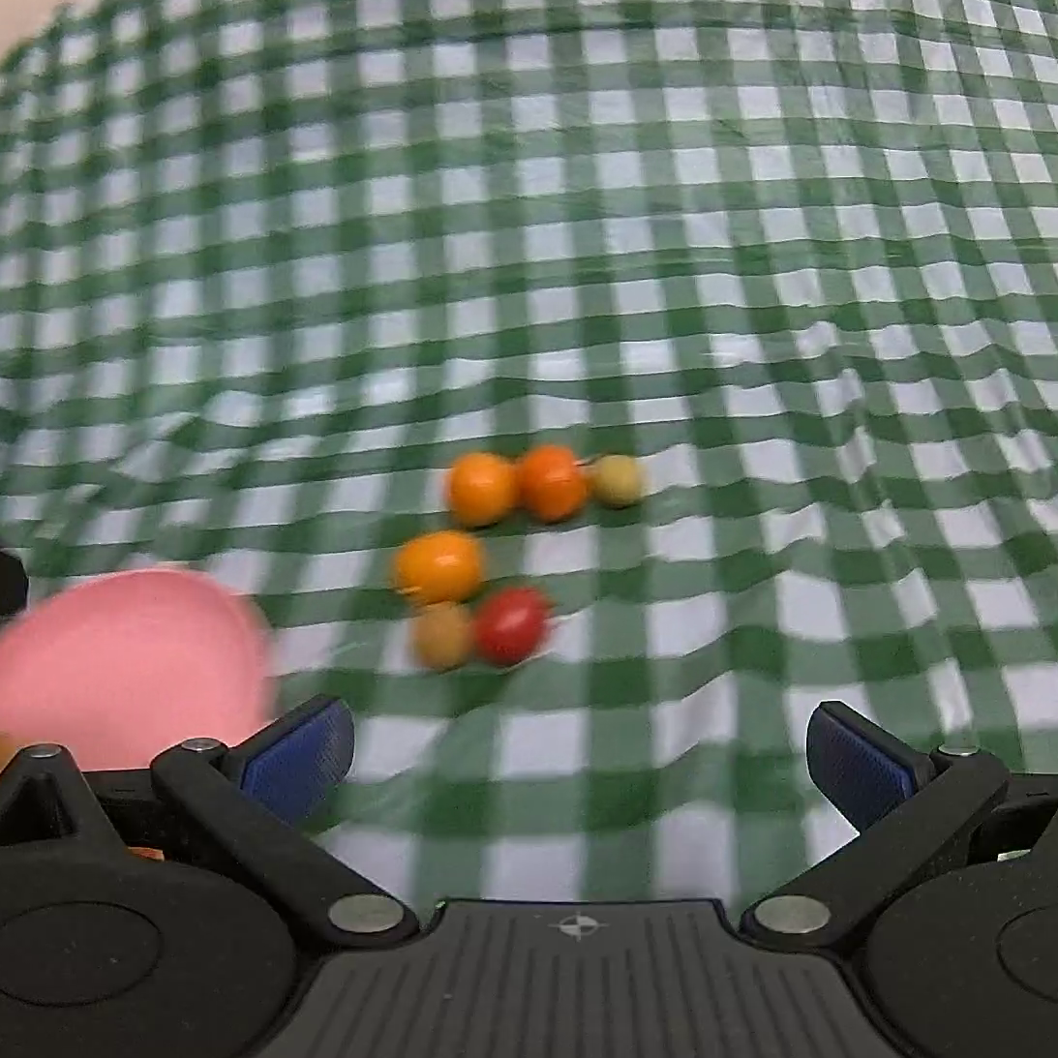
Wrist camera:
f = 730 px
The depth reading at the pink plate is 30.4 cm.
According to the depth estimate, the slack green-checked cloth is 48.0 cm from the camera.
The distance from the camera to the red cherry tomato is 29.7 cm.
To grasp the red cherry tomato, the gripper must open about 3.0 cm.
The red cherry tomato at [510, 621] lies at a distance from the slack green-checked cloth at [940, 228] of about 45.1 cm.
